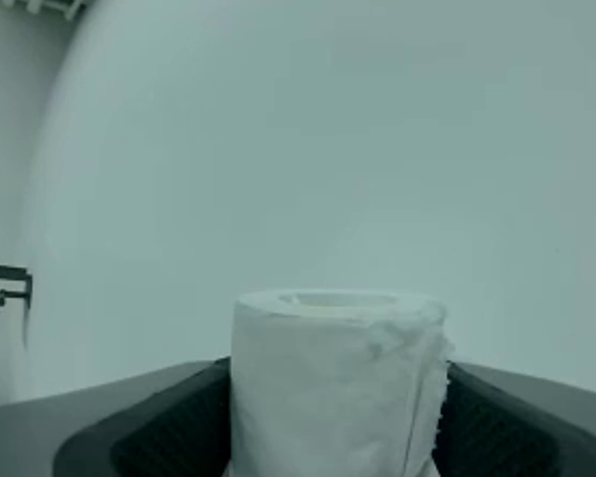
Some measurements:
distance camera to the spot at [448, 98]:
13.8 centimeters
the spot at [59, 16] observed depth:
152.7 centimeters
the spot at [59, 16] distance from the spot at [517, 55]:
247.3 centimeters
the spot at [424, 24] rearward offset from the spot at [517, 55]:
3.4 centimeters
